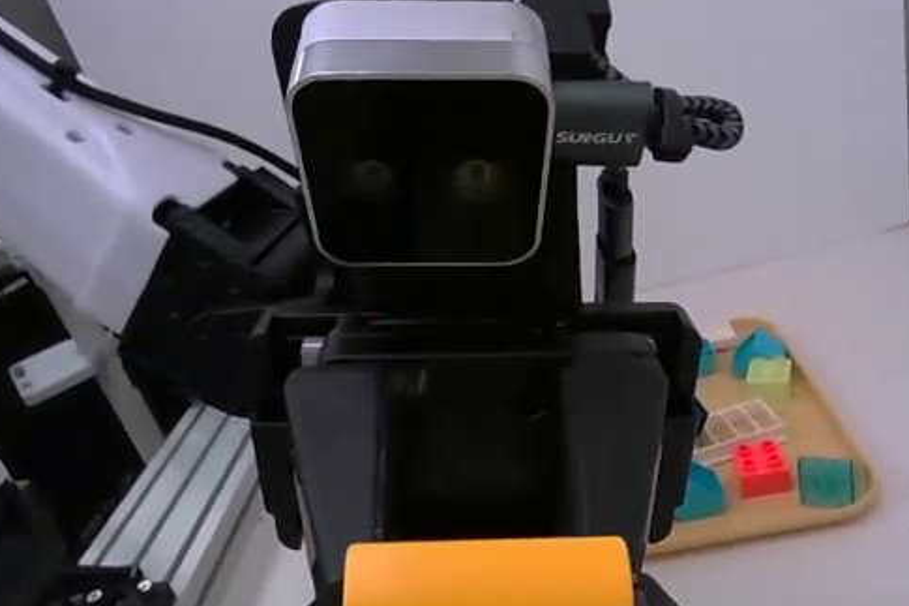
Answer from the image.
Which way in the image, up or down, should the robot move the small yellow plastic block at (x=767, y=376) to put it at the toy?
down
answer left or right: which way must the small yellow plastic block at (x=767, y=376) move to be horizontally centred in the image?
left
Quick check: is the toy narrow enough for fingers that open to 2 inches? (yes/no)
yes
